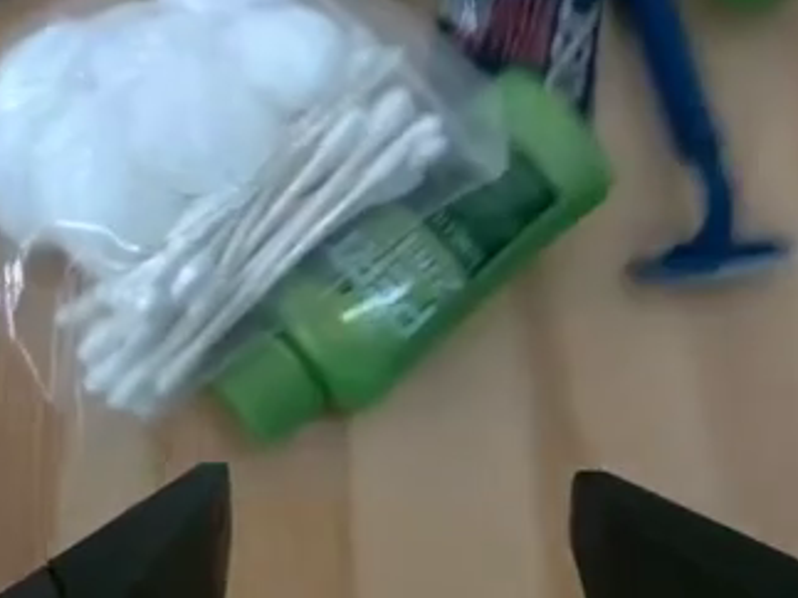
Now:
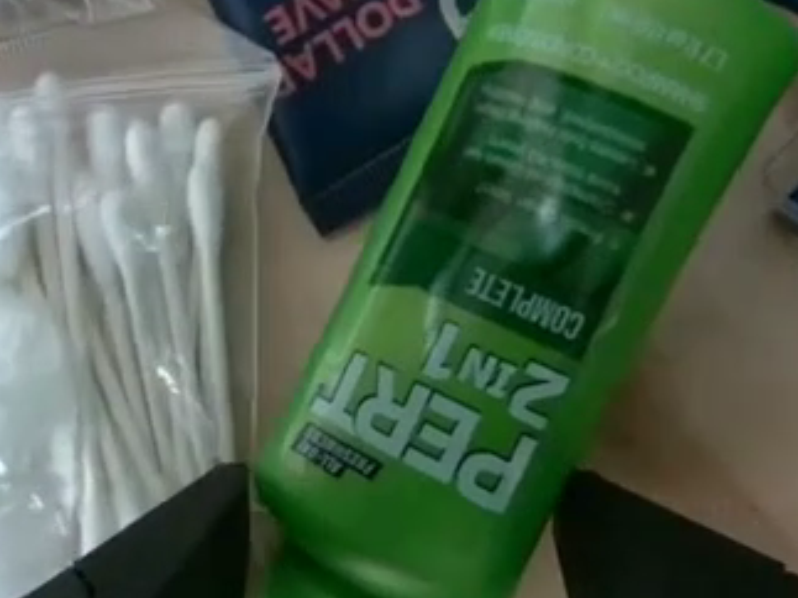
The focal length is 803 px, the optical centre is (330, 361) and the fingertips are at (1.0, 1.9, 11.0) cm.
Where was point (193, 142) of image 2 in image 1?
[422, 141]
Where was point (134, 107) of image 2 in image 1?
[413, 100]
